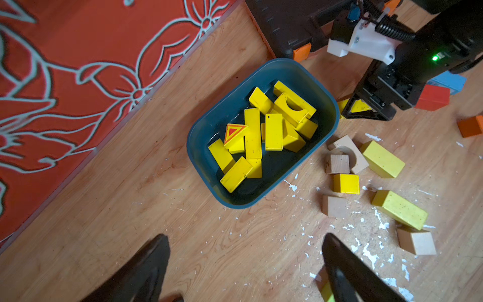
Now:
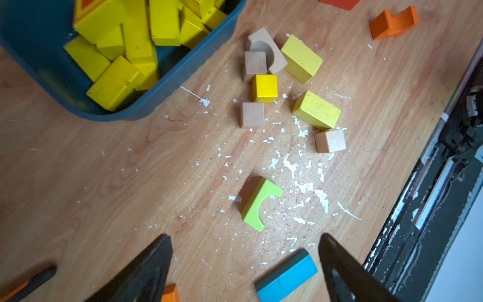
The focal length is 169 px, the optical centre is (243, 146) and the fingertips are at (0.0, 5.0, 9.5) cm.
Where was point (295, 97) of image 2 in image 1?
[374, 190]
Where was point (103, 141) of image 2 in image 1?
[220, 210]
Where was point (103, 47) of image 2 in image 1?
[232, 151]
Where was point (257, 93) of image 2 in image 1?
[341, 189]
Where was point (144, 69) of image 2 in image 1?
[254, 164]
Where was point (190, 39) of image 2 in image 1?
[288, 144]
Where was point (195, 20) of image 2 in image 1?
[293, 131]
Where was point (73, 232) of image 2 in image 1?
[195, 274]
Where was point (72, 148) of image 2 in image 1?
[202, 212]
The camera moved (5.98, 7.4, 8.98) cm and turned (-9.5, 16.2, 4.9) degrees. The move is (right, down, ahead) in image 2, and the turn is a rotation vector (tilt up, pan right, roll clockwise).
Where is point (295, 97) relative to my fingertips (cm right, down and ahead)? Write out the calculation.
Same point in image 1: (374, 190)
Lens distortion: small, but non-square pixels can throw off triangulation
Estimated depth ≈ 26.9 cm
Right of the camera ≈ 8.1 cm
Down from the camera ≈ -7.2 cm
Offset = (right, down, depth) - fingertips = (8.1, -7.2, 26.9) - (0.0, 5.0, 9.5) = (8.1, -12.2, 17.4) cm
Is that point where the fingertips would close? no
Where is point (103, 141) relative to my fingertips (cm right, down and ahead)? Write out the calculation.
Same point in image 1: (220, 210)
Lens distortion: small
Without the rotation = (220, 210) rotated by (9.5, -16.2, -4.9) degrees = (175, 187)
Disparity in x = 175 - 103 = 72 px
Pixels from centre = 175 - 243 = -68 px
Depth = (focal length * move right - pixels from centre * move ahead) / disparity = (169 * 5.98 - (-68) * 8.98) / 72 = (1010.62 - (-610.64)) / 72 = 1621.26 / 72 = 22.5 cm
Right of the camera ≈ -18.8 cm
Down from the camera ≈ -0.6 cm
Offset = (right, down, depth) - fingertips = (-18.8, -0.6, 22.5) - (0.0, 5.0, 9.5) = (-18.8, -5.6, 13.0) cm
Is that point where the fingertips would close? no
